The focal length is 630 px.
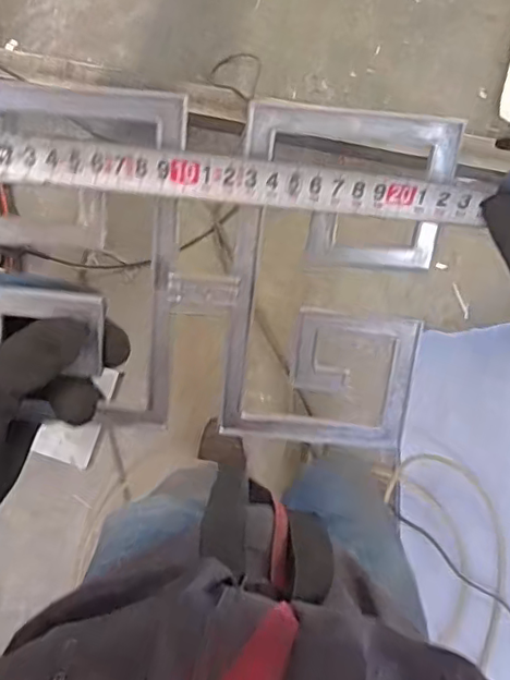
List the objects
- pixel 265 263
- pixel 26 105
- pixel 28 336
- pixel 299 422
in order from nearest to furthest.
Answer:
pixel 26 105, pixel 28 336, pixel 299 422, pixel 265 263

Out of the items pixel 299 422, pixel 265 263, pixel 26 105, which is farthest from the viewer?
pixel 265 263

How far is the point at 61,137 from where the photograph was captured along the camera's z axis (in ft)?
0.890

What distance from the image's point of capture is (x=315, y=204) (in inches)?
11.50

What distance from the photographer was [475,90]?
4.944 ft

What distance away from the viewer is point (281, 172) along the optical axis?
283 mm

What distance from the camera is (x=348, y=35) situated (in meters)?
1.539

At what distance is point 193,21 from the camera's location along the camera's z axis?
1.535 m

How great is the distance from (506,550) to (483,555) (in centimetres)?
7.6

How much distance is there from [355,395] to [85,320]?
1.228 m

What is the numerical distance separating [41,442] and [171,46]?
3.559 ft

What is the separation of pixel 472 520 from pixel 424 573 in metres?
0.154

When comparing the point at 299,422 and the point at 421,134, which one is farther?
the point at 299,422

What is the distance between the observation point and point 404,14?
1.542 meters

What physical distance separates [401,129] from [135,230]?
33.99 inches

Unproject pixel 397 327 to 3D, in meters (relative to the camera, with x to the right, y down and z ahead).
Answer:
(0.072, -0.008, 0.325)

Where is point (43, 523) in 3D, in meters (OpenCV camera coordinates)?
(-0.472, 0.399, 1.453)

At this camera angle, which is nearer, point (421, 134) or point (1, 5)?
point (421, 134)

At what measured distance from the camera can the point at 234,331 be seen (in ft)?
1.049

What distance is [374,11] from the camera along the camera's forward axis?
1541mm

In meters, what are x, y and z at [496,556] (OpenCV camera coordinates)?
(0.513, 0.451, 1.448)

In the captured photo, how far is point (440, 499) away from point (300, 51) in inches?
43.91
